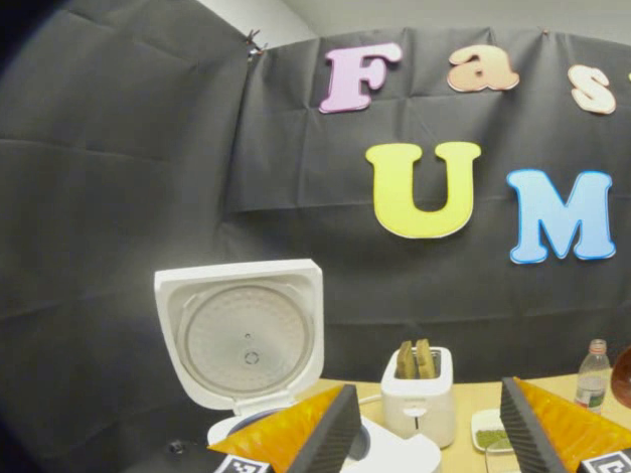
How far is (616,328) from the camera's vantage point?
2.125 feet

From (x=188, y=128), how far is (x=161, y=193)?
10.83 inches

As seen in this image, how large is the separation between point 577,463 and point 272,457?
0.096 metres

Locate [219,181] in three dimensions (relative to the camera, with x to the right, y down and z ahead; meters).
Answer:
(-0.363, -0.222, 1.138)

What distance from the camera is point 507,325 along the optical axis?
31.63 inches

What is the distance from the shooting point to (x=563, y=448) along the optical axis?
0.183ft

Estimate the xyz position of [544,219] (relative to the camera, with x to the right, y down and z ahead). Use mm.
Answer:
(676, -65, 779)

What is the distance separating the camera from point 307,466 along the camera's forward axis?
77 mm

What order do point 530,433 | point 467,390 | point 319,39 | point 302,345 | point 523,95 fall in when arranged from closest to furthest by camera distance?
point 530,433 < point 302,345 < point 467,390 < point 523,95 < point 319,39

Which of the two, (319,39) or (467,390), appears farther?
(319,39)

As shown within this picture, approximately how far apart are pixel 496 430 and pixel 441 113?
1.046 metres

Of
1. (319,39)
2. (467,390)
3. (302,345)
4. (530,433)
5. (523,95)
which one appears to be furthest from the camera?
(319,39)

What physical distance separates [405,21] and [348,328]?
2481 mm

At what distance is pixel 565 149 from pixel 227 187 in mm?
1177

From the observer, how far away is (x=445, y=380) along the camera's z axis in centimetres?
50.9

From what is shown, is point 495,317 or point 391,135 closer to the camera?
point 495,317

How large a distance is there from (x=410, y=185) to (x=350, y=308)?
470 millimetres

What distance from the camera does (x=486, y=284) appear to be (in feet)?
2.746

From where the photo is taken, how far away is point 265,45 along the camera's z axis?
4.223 feet

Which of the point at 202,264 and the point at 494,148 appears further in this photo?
the point at 202,264

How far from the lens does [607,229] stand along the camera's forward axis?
0.687 metres

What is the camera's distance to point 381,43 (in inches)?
40.81

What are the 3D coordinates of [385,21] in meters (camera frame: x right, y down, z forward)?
(0.361, -1.932, 1.979)
